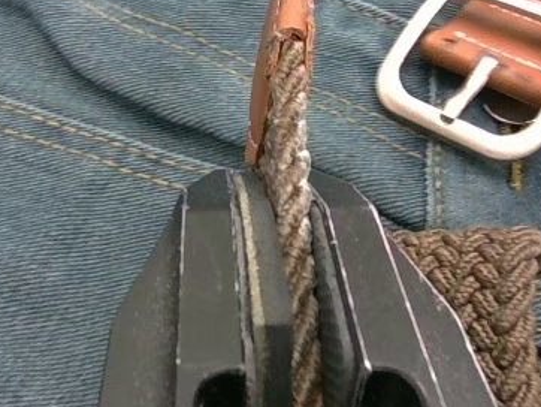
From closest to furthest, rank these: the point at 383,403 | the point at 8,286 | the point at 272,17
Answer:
1. the point at 383,403
2. the point at 272,17
3. the point at 8,286

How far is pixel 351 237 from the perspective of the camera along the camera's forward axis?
0.071 meters

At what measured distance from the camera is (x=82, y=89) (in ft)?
0.497

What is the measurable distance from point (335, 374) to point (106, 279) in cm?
7.6

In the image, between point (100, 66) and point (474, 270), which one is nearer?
point (474, 270)

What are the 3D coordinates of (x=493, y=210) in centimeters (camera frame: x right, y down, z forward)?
(4.9, 0.1, 13.2)

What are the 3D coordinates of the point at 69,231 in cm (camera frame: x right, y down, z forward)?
(-4.6, 0.6, 13.2)

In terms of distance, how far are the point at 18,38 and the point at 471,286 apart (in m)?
0.134

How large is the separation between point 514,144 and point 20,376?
114 mm

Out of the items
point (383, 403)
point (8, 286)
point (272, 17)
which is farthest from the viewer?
point (8, 286)

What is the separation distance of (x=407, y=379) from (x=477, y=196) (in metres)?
0.085

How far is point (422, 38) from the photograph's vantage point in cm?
15.0

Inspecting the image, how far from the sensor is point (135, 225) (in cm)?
13.3

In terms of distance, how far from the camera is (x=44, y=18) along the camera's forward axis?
0.161 meters

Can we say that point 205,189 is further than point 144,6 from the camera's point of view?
No

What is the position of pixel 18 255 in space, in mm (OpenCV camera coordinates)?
(-56, 12, 129)

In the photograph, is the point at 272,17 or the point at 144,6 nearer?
the point at 272,17

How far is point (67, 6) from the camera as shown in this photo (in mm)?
165

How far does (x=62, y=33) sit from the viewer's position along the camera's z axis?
15.8 cm

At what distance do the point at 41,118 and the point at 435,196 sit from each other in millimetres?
98

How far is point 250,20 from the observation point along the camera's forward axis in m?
0.159

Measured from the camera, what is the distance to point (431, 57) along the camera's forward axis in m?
0.146

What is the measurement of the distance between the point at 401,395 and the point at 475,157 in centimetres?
9.2
